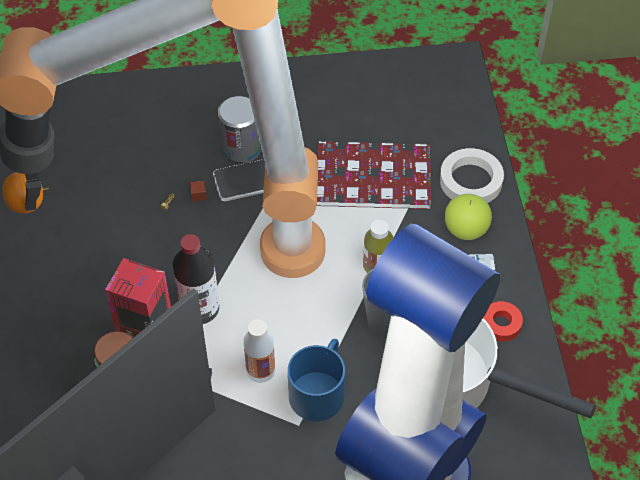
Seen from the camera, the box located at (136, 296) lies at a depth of 192 centimeters.
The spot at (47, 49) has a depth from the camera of 178 centimeters.
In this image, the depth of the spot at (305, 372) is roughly 205 centimeters.
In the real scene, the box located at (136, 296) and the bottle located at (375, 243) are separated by 42 centimeters, point to point.
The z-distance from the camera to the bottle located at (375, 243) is 210 centimeters.
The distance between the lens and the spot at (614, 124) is 347 centimeters.
